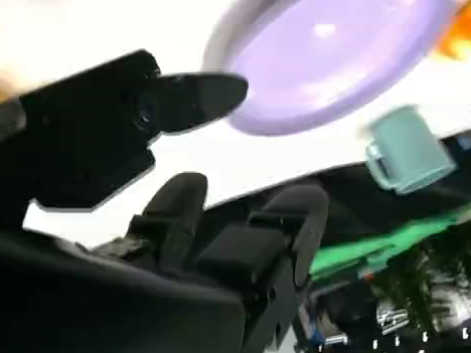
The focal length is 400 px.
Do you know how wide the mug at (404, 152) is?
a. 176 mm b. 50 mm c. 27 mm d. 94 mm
d. 94 mm
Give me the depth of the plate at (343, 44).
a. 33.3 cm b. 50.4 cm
a. 33.3 cm
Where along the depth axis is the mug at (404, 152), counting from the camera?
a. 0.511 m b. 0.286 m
a. 0.511 m
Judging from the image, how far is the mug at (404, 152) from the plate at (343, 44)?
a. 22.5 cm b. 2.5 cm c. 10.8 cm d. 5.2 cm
a. 22.5 cm
